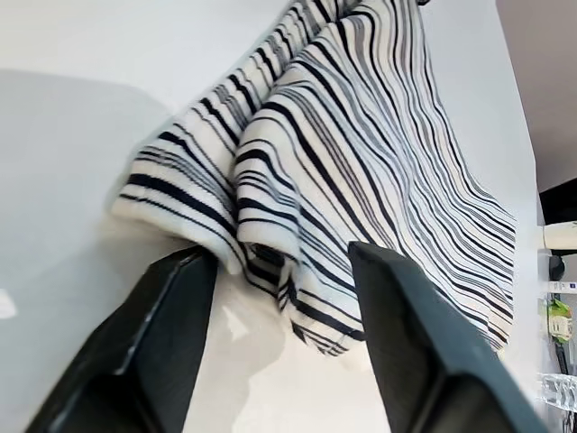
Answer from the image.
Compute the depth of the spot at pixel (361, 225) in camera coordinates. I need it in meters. 0.156
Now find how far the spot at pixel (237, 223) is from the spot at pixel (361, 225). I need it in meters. 0.084
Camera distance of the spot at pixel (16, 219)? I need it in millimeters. 67
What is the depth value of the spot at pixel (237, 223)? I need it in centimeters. 9.6
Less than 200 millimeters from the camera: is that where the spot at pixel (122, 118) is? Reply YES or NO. YES
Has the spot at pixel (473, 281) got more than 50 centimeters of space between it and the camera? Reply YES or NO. NO
